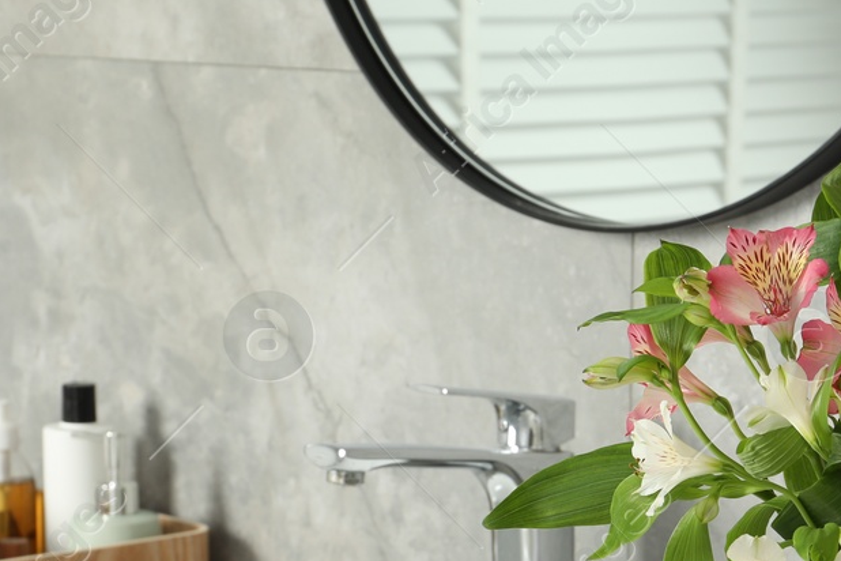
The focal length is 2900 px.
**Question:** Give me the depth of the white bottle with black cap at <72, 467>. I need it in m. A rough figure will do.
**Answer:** 2.0

